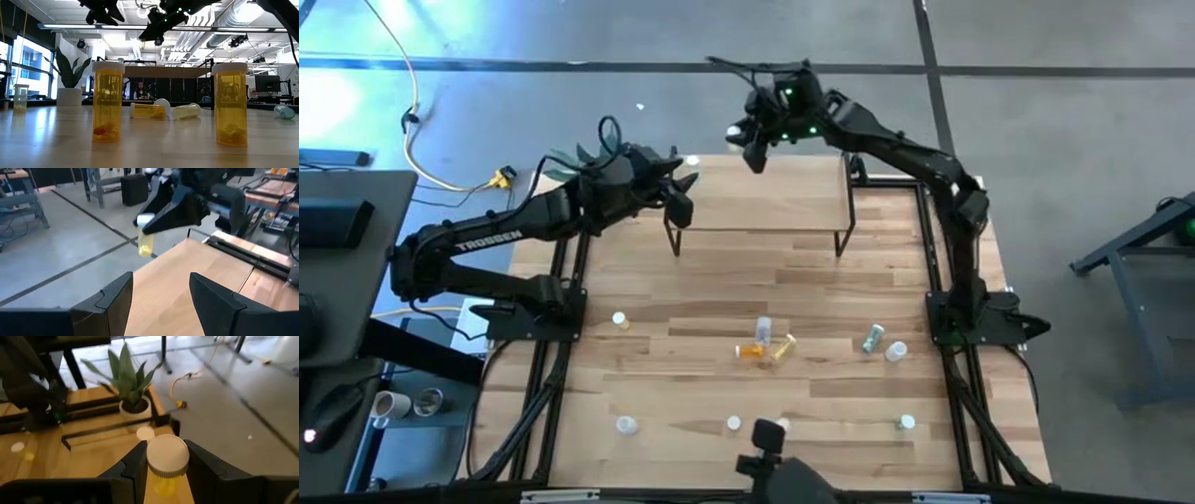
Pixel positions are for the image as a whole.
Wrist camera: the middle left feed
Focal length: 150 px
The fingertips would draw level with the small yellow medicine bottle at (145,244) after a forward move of 5 in.
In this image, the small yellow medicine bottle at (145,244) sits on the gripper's left.
